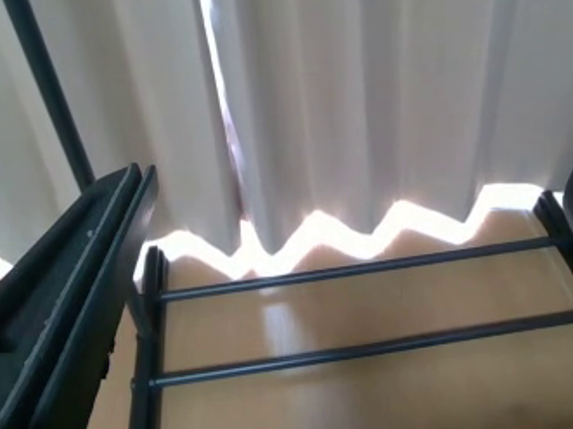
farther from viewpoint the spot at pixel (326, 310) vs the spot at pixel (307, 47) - the spot at pixel (326, 310)
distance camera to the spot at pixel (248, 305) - 0.972 m
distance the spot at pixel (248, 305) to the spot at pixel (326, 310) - 0.134 m
